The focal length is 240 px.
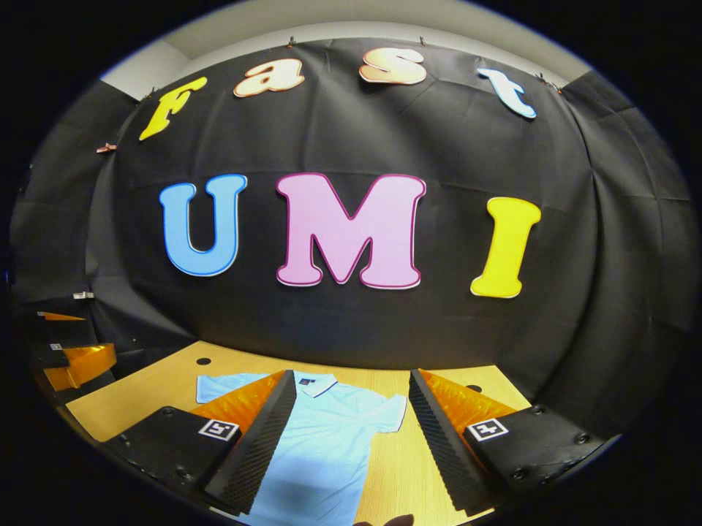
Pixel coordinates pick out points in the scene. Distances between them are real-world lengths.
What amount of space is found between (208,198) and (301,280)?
1.213 feet

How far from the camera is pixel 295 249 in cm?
56.1

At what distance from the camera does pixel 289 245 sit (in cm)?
56.1

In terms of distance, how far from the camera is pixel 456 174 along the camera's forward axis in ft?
1.658

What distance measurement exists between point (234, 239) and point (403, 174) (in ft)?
1.515

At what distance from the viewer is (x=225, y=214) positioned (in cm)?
54.1

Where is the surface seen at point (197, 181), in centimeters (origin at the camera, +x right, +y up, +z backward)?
(-43.9, 26.8, -52.8)

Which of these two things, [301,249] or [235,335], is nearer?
[301,249]

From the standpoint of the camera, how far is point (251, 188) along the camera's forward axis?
1.798ft

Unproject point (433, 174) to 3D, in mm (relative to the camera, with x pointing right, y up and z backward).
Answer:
(200, 245, -512)

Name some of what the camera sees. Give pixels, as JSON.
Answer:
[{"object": "table", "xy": [147, 386]}]

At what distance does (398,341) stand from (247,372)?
1.524ft

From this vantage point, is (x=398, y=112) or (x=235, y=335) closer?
(x=398, y=112)

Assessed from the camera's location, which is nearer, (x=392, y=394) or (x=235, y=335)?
(x=392, y=394)

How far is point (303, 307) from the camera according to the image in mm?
603

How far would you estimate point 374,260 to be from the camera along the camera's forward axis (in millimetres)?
556

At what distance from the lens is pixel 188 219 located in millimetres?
552

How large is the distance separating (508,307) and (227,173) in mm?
894
